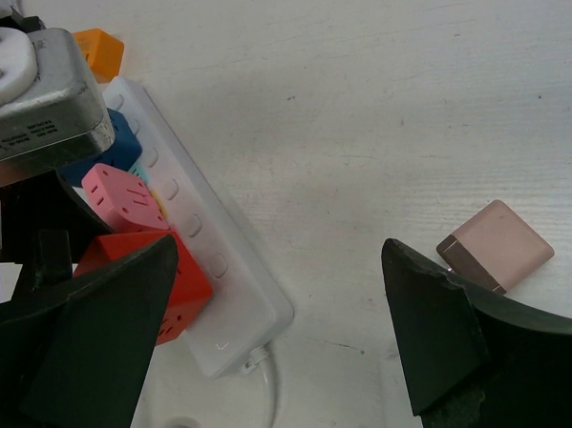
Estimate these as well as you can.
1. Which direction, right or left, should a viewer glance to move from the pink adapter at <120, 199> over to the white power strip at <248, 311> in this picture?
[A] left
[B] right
B
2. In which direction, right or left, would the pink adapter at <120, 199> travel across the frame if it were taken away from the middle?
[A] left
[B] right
A
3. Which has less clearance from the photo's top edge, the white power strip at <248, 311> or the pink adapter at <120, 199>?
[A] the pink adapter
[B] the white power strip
A
